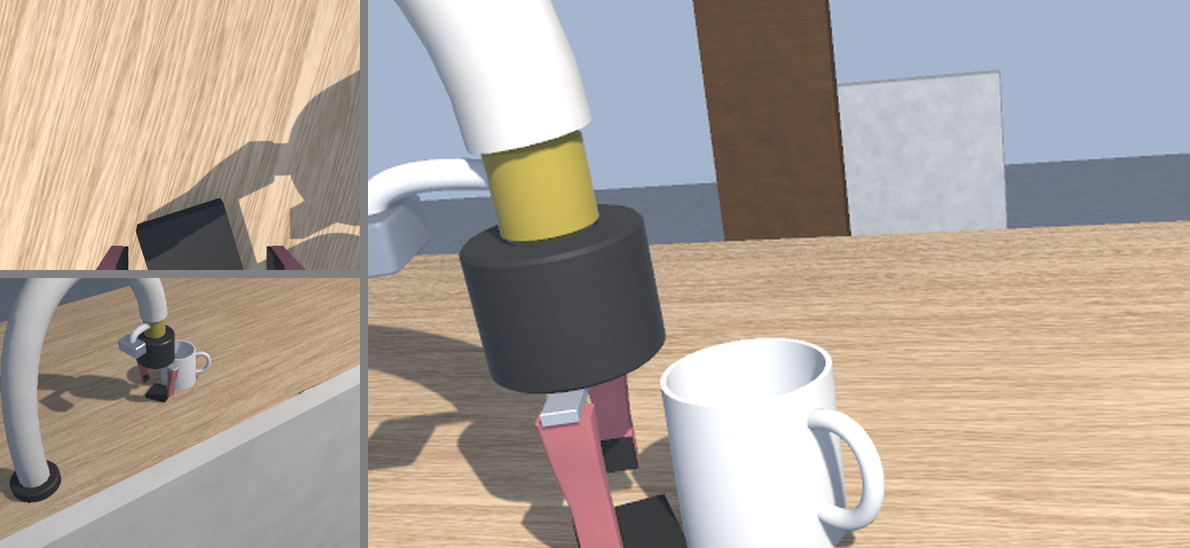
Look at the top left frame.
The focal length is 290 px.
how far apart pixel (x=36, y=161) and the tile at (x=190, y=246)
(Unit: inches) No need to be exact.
4 in
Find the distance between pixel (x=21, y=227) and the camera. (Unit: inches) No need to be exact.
6 in
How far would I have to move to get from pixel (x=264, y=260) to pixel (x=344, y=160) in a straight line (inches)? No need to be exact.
3 in
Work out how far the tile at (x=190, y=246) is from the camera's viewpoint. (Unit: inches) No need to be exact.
6 in
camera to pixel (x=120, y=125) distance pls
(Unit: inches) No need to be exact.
6 in
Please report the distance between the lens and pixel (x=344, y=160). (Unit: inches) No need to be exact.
7 in
